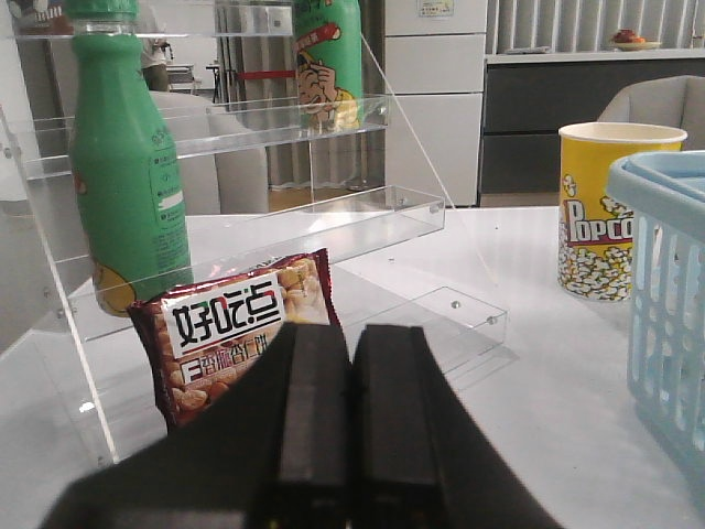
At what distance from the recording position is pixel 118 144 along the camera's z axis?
0.332m

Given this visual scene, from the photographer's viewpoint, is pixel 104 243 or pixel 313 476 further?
pixel 104 243

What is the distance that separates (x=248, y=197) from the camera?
1700 millimetres

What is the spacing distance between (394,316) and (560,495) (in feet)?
0.855

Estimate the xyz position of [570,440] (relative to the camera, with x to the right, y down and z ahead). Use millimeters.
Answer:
(155, 143, 390)

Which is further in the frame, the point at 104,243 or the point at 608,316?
the point at 608,316

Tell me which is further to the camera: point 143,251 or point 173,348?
point 143,251

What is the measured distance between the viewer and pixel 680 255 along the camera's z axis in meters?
0.330

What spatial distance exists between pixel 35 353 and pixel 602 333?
54.9cm

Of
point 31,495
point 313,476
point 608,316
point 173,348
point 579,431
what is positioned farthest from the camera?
point 608,316

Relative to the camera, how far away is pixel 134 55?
1.098ft

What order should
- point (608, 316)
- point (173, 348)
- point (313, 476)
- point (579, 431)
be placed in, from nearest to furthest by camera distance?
point (313, 476), point (173, 348), point (579, 431), point (608, 316)

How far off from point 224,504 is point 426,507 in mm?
26

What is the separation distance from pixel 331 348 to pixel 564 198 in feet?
1.772

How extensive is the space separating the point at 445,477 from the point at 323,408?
0.075 feet

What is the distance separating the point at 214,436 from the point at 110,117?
1.000 feet

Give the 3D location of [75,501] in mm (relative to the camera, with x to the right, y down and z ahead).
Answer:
(-30, 28, 58)

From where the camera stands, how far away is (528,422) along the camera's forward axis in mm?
409

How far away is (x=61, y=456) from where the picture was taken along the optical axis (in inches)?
15.30

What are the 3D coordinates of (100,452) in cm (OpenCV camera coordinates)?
(-18.1, 15.2, 39.1)

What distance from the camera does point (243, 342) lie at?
1.170 ft

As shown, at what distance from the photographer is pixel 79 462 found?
38.2 centimetres

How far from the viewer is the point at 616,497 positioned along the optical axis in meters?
0.340
